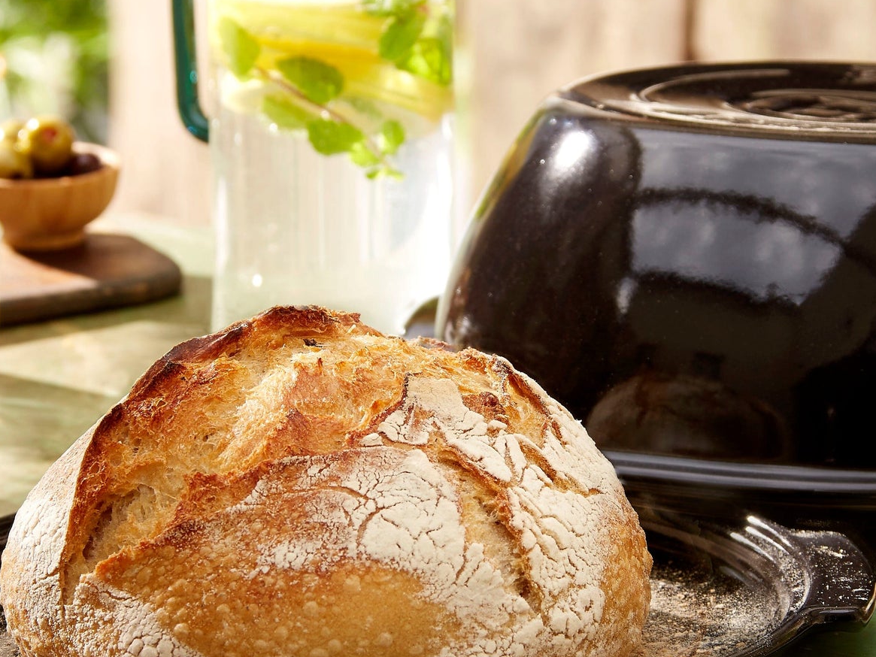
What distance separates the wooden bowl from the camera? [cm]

153 centimeters

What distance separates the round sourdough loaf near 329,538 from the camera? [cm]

97 centimeters

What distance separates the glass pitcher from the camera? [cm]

132 centimeters

